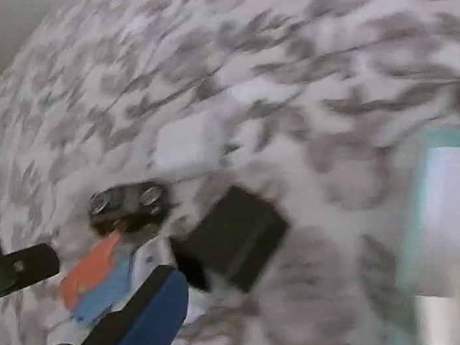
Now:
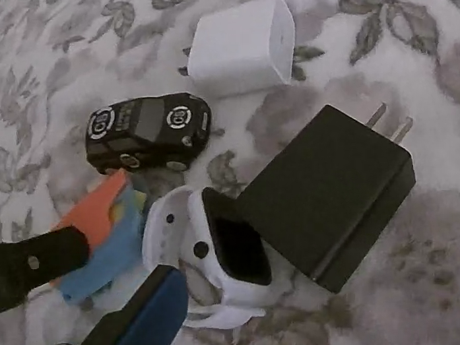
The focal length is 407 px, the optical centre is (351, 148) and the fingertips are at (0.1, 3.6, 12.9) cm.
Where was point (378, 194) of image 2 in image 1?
[261, 230]
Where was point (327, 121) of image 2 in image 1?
[234, 192]
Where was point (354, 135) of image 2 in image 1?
[248, 201]
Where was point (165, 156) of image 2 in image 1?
[143, 221]
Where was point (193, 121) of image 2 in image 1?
[159, 198]
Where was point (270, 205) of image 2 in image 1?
[204, 242]
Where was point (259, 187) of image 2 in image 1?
[198, 232]
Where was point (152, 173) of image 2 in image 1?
[135, 233]
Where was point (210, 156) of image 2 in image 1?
[173, 219]
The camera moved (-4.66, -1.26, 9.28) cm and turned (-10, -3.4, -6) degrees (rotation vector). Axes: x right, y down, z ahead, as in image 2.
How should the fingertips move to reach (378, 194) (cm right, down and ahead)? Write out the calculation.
Match in image 1: (261, 230)
Lens distortion: small
With the camera's turn undone = (261, 230) rotated by (10, 3.4, 6) degrees = (283, 149)
Shift in x = 283 - 378 = -95 px
Pixels from centre = 283 - 351 = -68 px
Depth = (focal length * move right - pixels from centre * move ahead) / shift = (407 * (-4.66) - (-68) * 9.28) / (-95) = (-1896.62 - (-631.04)) / (-95) = -1265.58 / (-95) = 13.3 cm
Right of the camera = (x - centre x) * depth / focal length = (378 - 351) * 13.3 / 407 = 0.9 cm
Down from the camera = (y - centre y) * depth / focal length = (194 - 148) * 13.3 / 407 = 1.5 cm
From the fingertips = (right, down, depth) - fingertips = (0.9, 1.5, 13.3) - (0.1, 3.6, 12.9) = (0.8, -2.1, 0.4) cm
Between the fingers? no
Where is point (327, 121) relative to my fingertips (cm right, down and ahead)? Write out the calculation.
Match in image 1: (234, 192)
Lens distortion: too large to triangulate
Depth ≈ 14.0 cm
Right of the camera = (x - centre x) * depth / focal length = (327 - 351) * 14.0 / 407 = -0.8 cm
Down from the camera = (y - centre y) * depth / focal length = (121 - 148) * 14.0 / 407 = -0.9 cm
From the fingertips = (right, down, depth) - fingertips = (-0.8, -0.9, 14.0) - (0.1, 3.6, 12.9) = (-0.9, -4.5, 1.1) cm
Between the fingers? no
